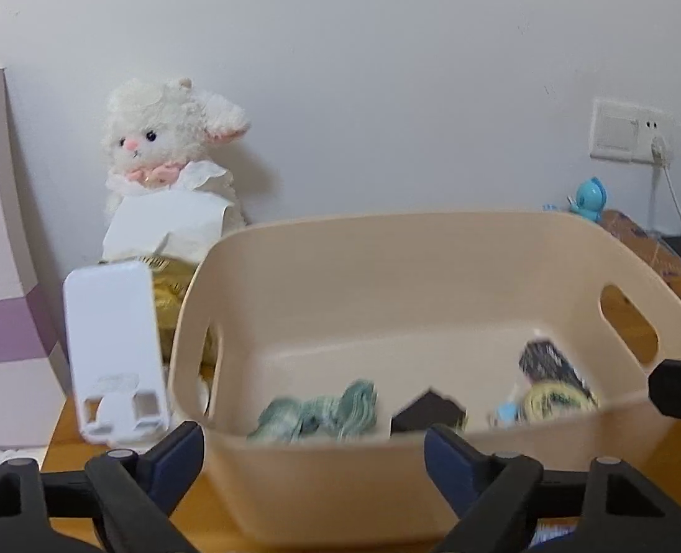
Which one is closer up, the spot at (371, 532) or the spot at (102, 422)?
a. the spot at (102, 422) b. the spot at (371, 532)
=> b. the spot at (371, 532)
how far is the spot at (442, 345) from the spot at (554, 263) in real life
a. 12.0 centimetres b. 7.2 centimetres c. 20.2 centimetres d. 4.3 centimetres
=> a. 12.0 centimetres
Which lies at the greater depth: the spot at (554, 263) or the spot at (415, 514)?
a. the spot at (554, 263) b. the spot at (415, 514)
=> a. the spot at (554, 263)
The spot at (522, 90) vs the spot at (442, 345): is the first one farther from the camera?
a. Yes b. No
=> a. Yes
